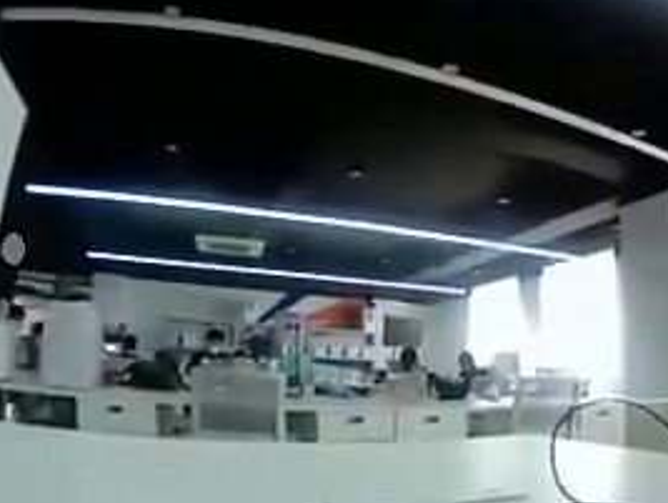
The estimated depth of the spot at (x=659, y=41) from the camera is 2861mm.
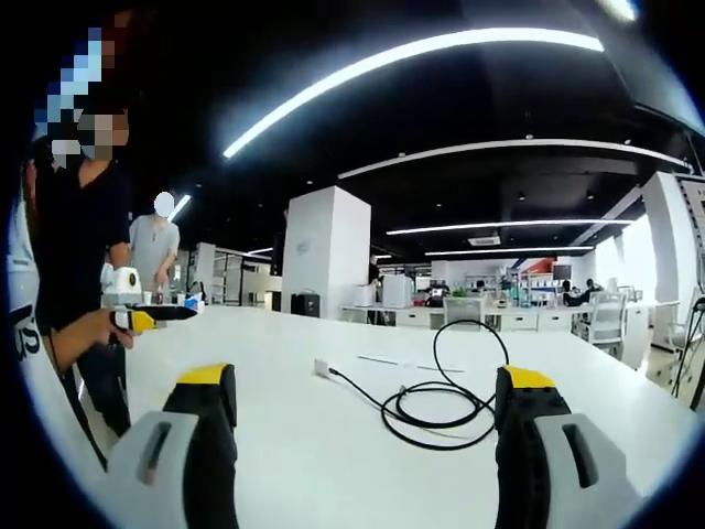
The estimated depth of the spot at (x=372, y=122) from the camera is 2345mm.
